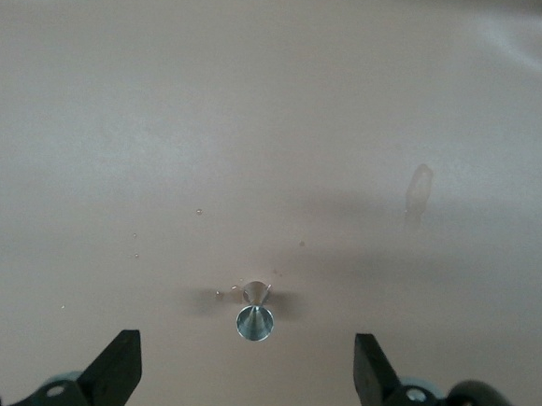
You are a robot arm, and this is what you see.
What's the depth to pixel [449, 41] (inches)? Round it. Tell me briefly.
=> Depth: 22 in.
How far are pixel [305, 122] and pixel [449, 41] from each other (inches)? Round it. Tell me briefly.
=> Estimated: 10 in.
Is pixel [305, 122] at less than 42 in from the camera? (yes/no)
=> yes
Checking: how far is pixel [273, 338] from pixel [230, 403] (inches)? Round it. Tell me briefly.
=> About 5 in.
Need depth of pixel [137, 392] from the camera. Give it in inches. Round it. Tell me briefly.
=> About 23 in from the camera.
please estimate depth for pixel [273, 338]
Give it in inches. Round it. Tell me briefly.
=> It's roughly 23 in from the lens.
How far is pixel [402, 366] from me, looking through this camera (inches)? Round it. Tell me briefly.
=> Maybe 23 in.
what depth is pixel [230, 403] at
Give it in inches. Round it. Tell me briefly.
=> 23 in, roughly.
